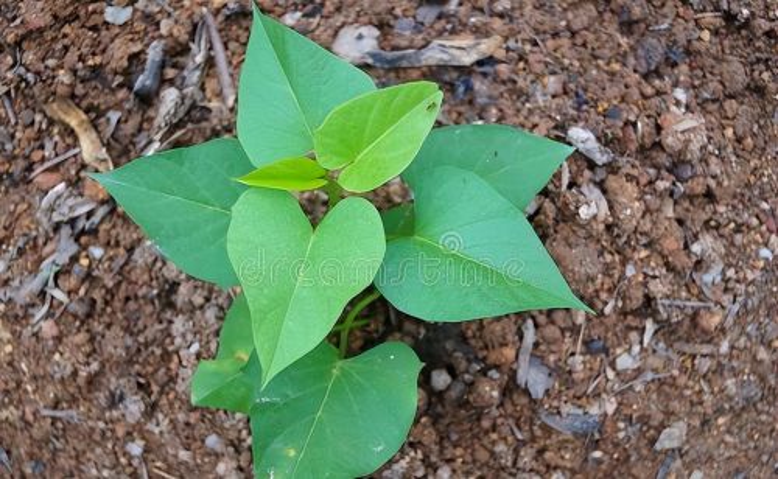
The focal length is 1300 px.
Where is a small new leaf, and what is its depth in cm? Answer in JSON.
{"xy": [299, 269], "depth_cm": 44.2}
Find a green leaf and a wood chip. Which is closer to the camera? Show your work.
Green leaf: pixel (469, 255), depth ≈ 45.7 cm
Wood chip: pixel (81, 131), depth ≈ 58.8 cm
Compare the depths: 45.7 < 58.8
Closer: green leaf
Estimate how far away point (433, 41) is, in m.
0.579
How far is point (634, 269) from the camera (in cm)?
56.1
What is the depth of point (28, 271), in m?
0.579
